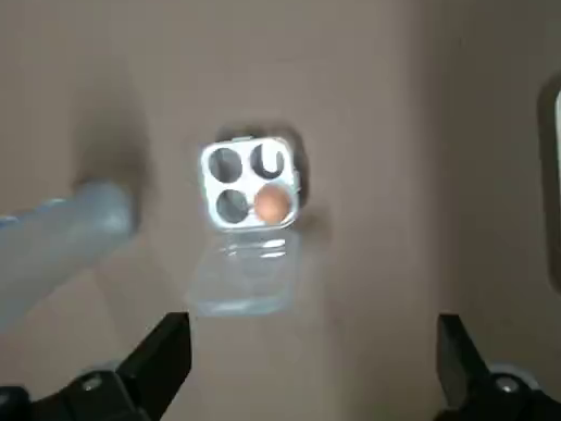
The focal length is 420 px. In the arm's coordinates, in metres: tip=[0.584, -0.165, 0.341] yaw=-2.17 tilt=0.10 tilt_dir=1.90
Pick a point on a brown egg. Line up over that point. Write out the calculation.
Brown egg: pixel (273, 201)
Where the gripper would land: (353, 168)
Gap right in the picture ≈ -0.082 m
Gap up in the picture ≈ -0.027 m
Picture right, in the arm's axes = (cos(yaw), sin(yaw)) = (cos(-2.17), sin(-2.17)) = (-0.564, -0.826)
Picture up, in the arm's axes = (-sin(yaw), cos(yaw)) = (0.826, -0.564)
Move = gap right × picture right + gap up × picture up = -0.082 × (-0.564, -0.826) + (-0.027) × (0.826, -0.564) = (0.024, 0.083) m
Target = tip + move = (0.584, -0.165) + (0.024, 0.083) = (0.608, -0.082) m
Length of the move = √(0.024² + 0.083²) = 0.086 m
Already lined up (within 0.02 m)? 0.086 ≥ 0.02, so no
